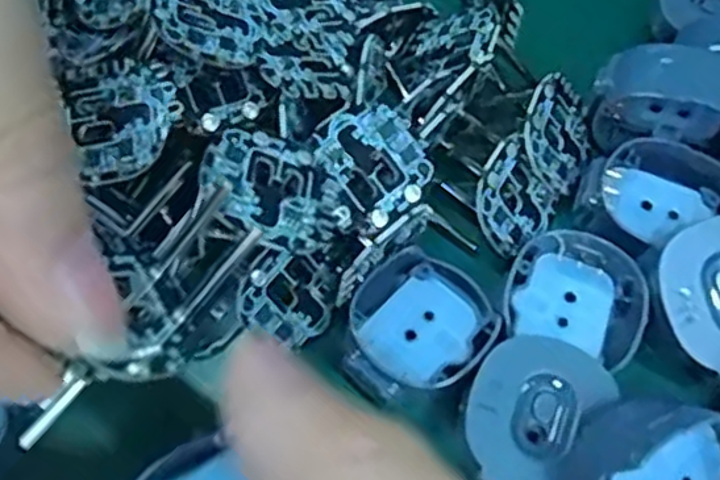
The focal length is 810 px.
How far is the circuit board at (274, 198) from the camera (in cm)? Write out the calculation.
Edge pixels: (205, 153), (349, 225)
True span ≈ 2.6 cm
Span in the image = √((349 - 205)² + (225 - 153)²) = 161 px
Depth = focal length × true span / span in the image = 810 × 2.6 / 161 = 13.1 cm
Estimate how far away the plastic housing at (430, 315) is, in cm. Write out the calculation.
Edge pixels: (358, 387), (469, 276)
True span ≈ 3.0 cm
Span in the image = √((469 - 358)² + (387 - 276)²) = 157 px
Depth = focal length × true span / span in the image = 810 × 3.0 / 157 = 15.5 cm
